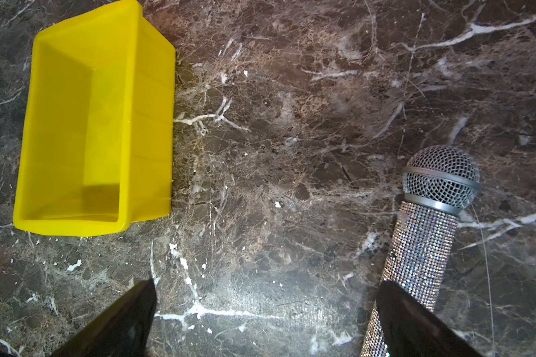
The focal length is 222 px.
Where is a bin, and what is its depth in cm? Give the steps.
Pixel: (152, 115)
Edge pixels: (90, 236), (101, 7)
Apparent size = √((101 - 90)² + (236 - 7)²) = 229 px
True size ≈ 24.0 cm
Depth = focal length × true size / apparent size = 222 × 24.0 / 229 = 23.3 cm
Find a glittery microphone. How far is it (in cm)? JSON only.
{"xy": [423, 252], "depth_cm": 16.6}
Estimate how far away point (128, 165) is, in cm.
21.3
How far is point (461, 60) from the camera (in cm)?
20.4
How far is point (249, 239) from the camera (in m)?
0.250
